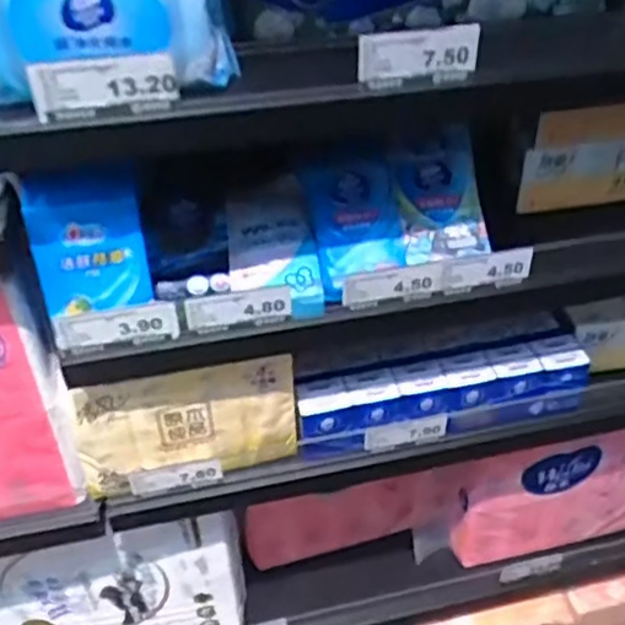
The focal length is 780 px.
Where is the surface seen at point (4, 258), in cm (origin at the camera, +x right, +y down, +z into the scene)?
(-23.8, -4.1, 62.2)

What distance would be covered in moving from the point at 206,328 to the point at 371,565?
57.4 cm

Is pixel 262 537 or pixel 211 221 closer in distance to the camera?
pixel 211 221

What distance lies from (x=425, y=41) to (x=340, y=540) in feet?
2.453

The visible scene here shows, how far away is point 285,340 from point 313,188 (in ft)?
0.463

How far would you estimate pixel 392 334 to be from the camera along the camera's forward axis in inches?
30.46

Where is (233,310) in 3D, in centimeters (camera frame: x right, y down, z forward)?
(-6.7, -0.1, 67.8)

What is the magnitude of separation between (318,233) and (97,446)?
0.290 metres

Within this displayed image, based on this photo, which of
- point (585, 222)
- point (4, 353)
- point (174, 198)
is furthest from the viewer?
point (585, 222)

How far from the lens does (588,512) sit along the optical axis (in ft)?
3.518

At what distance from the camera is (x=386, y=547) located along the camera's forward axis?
1109 mm

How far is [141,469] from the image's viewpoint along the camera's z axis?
77.4 centimetres

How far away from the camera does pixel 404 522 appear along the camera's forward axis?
3.608ft

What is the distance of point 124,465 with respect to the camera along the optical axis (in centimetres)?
76.6

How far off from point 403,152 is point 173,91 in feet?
0.797

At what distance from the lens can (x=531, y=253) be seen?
715 mm

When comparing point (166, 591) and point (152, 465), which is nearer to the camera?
point (152, 465)

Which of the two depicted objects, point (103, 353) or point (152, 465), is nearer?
point (103, 353)

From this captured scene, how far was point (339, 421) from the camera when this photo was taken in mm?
794

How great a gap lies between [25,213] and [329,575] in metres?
0.698

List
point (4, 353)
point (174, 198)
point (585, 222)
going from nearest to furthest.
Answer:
1. point (4, 353)
2. point (174, 198)
3. point (585, 222)

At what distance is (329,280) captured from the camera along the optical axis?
70.9cm

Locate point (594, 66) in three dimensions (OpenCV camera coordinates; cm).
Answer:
(22.2, -19.1, 61.9)
